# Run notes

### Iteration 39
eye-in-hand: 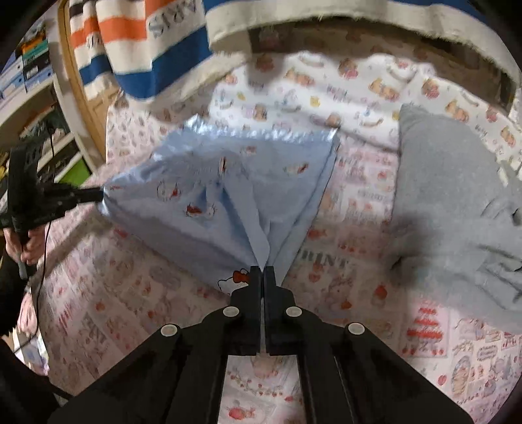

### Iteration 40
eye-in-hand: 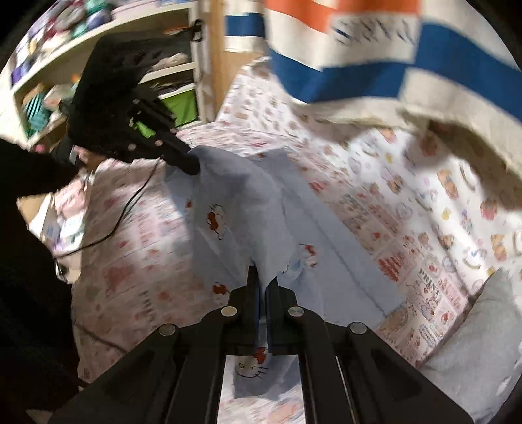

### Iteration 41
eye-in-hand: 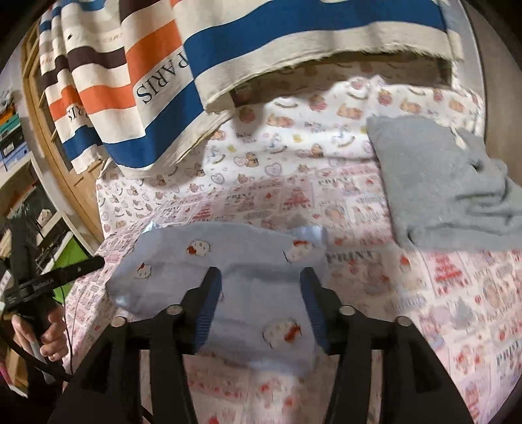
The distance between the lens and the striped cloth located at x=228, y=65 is 8 inches.
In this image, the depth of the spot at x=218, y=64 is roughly 8 inches.
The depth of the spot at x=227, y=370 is 6 inches.
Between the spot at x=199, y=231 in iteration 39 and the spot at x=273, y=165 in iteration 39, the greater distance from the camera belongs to the spot at x=273, y=165 in iteration 39.
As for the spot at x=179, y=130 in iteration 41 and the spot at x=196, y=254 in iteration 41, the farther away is the spot at x=179, y=130 in iteration 41.
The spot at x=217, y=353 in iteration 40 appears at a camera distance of 2 inches.
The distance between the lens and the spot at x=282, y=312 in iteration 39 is 3 inches.
